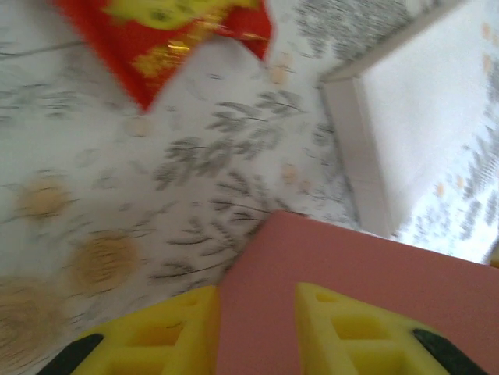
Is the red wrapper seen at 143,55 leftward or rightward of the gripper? left
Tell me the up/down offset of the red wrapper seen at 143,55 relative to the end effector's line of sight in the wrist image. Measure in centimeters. up: 6.7
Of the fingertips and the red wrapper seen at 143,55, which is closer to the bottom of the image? the fingertips
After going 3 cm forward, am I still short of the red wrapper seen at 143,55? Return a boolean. true
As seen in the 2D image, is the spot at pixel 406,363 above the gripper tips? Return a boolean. false
